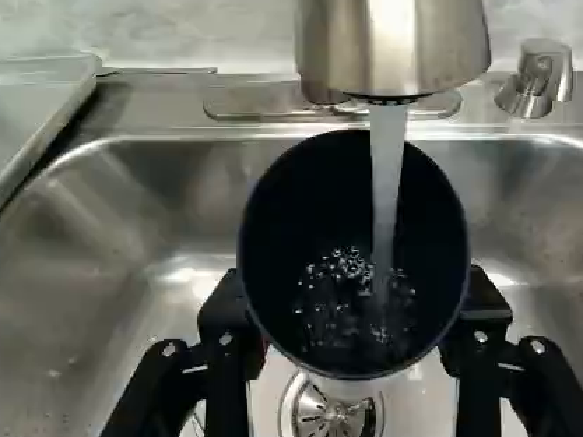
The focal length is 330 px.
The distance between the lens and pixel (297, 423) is 380 mm.
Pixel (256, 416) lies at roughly 389 mm from the camera.
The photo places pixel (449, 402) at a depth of 349 mm.
